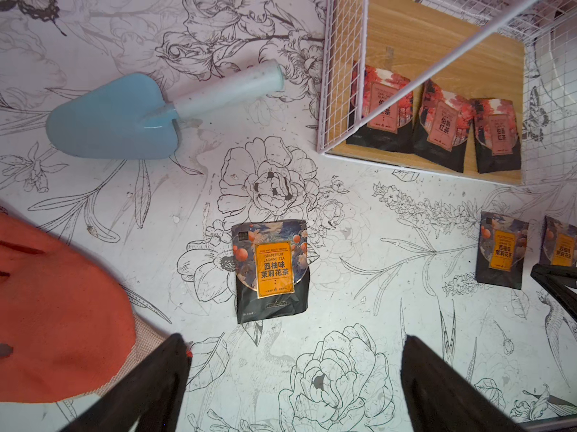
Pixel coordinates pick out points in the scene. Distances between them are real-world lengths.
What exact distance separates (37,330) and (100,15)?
256 millimetres

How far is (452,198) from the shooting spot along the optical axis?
0.307 meters

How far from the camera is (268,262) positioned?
0.242 metres

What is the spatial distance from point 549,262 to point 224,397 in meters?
0.467

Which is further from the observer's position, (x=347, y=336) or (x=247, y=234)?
(x=347, y=336)

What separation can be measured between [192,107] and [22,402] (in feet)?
0.871

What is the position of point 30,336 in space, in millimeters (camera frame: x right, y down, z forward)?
(-199, 87, 194)

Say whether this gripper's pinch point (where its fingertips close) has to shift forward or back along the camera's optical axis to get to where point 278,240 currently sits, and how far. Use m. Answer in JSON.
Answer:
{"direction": "forward", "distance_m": 0.151}

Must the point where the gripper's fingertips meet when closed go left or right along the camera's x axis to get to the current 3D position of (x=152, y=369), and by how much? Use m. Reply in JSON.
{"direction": "left", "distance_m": 0.045}

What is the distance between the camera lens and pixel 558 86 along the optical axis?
334 millimetres

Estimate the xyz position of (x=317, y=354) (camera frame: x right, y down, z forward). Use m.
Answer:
(0.032, 0.139, 0.262)

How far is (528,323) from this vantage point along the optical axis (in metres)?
0.335

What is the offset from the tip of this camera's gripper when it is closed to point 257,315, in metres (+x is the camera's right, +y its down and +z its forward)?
(-0.033, 0.043, 0.144)

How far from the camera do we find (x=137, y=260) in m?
0.224

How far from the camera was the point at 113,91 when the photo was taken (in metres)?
0.214

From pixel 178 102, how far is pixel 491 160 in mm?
370

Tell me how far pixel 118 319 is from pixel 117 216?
0.083 metres

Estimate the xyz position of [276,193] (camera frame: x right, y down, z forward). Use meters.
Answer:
(-0.012, -0.022, 0.254)

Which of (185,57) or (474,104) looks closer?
(185,57)

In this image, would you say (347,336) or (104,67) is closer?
(104,67)

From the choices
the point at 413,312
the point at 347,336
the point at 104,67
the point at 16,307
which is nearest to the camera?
the point at 16,307

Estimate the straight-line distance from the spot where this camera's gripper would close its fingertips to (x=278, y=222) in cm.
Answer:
16.2

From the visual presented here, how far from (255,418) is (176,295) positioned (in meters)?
0.141

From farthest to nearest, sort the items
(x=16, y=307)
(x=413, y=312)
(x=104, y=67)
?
(x=413, y=312) > (x=104, y=67) > (x=16, y=307)

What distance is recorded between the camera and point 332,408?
26.5 cm

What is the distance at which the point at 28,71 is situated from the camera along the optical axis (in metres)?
0.208

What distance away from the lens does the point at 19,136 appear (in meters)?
0.206
